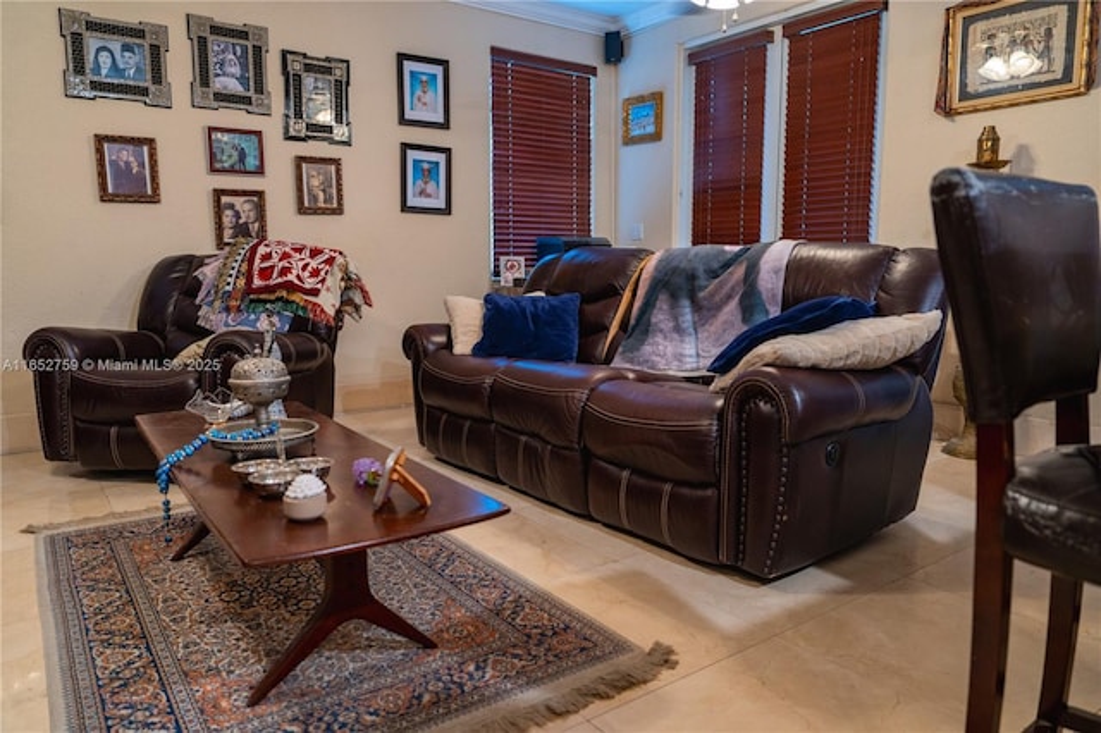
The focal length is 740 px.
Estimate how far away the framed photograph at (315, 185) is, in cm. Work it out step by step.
Edges: (318, 156), (318, 215)
Real size ≈ 34.4 cm
Size in pixels = 215 − 156 = 59 px
Depth = focal length × real size ÷ size in pixels = 740 × 34.4 ÷ 59 = 431.5 cm
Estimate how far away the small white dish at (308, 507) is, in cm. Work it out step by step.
Edges: (282, 509), (328, 505)
Real size ≈ 9.1 cm
Size in pixels = √((328 − 282)² + (509 − 505)²) = 46 px
Depth = focal length × real size ÷ size in pixels = 740 × 9.1 ÷ 46 = 146.4 cm
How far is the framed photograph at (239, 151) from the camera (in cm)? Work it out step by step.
Edges: (208, 151), (264, 151)
Real size ≈ 30.9 cm
Size in pixels = 264 − 208 = 56 px
Depth = focal length × real size ÷ size in pixels = 740 × 30.9 ÷ 56 = 408.3 cm
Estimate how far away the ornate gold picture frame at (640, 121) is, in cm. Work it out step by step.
Edges: (642, 94), (642, 143)
Real size ≈ 35.8 cm
Size in pixels = 143 − 94 = 49 px
Depth = focal length × real size ÷ size in pixels = 740 × 35.8 ÷ 49 = 540.7 cm
